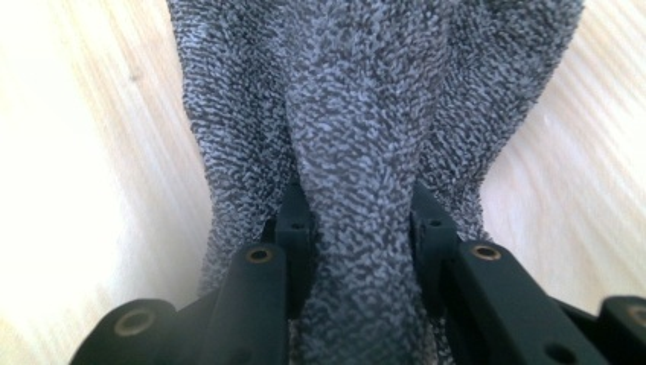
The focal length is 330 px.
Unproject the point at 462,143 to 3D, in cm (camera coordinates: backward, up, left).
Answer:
(-9.7, 1.1, -4.1)

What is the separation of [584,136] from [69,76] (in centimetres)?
20.3

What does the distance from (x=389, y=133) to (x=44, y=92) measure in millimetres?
139

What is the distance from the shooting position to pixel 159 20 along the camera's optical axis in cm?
13.7

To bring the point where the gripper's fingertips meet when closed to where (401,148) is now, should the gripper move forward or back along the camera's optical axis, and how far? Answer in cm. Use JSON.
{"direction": "back", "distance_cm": 3.0}

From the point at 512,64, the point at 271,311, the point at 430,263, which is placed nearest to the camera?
the point at 271,311

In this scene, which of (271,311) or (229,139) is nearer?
(271,311)

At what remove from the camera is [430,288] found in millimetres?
76

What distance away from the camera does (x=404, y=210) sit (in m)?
0.079

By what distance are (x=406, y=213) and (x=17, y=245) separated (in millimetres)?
137

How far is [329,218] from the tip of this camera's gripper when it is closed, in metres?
0.034

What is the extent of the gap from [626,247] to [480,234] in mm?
63

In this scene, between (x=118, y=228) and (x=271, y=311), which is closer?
(x=271, y=311)

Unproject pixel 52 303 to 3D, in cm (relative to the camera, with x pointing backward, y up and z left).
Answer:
(-11.4, -4.2, 9.4)

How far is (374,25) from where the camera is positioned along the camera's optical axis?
3.22 inches

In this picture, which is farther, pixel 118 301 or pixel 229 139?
pixel 118 301

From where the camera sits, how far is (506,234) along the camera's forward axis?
0.118m

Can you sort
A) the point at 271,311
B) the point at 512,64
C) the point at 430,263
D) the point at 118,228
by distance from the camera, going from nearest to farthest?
the point at 271,311, the point at 430,263, the point at 512,64, the point at 118,228

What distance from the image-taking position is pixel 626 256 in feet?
0.379

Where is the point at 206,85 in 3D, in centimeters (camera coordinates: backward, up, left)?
(-9.5, 2.8, 3.3)

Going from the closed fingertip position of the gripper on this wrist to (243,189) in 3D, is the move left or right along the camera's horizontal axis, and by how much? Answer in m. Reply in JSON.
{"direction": "left", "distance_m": 0.031}

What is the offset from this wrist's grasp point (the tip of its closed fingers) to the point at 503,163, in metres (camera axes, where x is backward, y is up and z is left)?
(-0.010, 0.013, -0.058)

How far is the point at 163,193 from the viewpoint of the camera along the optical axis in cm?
12.2

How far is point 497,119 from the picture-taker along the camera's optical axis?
97mm

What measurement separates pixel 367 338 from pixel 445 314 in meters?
0.018

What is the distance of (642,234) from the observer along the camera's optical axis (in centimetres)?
11.7

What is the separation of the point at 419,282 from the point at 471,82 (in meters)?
0.062
